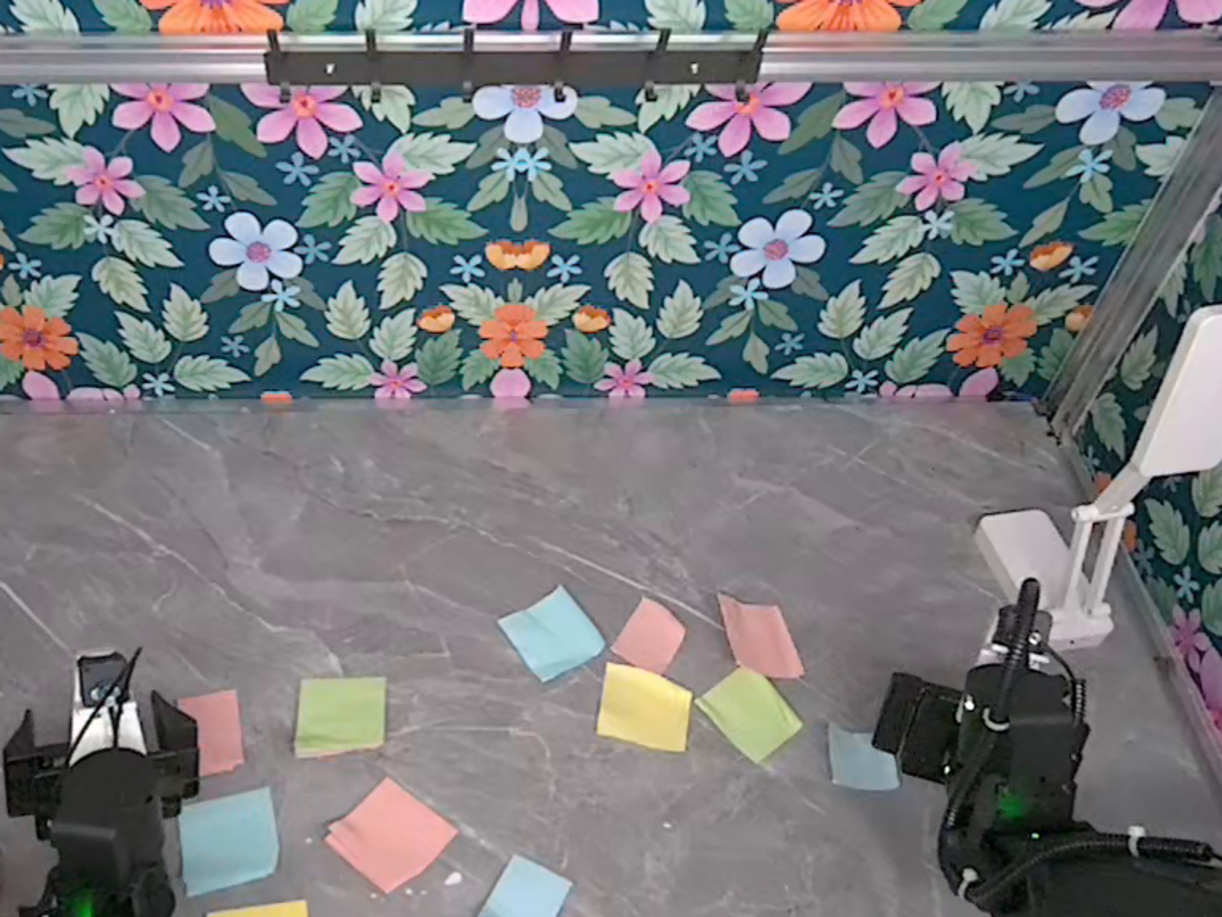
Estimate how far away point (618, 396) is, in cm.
126.0
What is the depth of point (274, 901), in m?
0.899
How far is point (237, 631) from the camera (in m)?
1.059
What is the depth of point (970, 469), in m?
1.181
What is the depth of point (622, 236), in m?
1.107
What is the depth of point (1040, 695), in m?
0.728
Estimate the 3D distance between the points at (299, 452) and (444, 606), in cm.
24.0
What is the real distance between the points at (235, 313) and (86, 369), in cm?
17.9
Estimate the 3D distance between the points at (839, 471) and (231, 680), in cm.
63.8
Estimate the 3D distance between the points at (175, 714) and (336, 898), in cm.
19.4
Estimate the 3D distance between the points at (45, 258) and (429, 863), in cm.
67.6
